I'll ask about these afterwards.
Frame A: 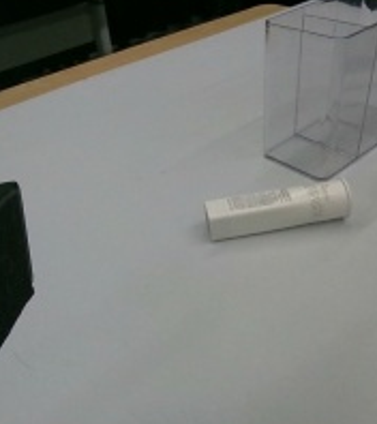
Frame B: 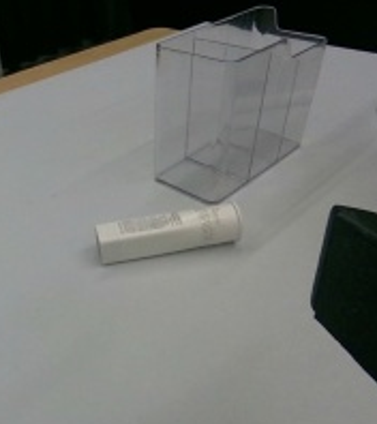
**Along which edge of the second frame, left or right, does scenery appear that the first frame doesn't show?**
right

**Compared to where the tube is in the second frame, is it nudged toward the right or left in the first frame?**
right

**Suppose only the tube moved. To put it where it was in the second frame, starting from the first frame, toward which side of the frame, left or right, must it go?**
left

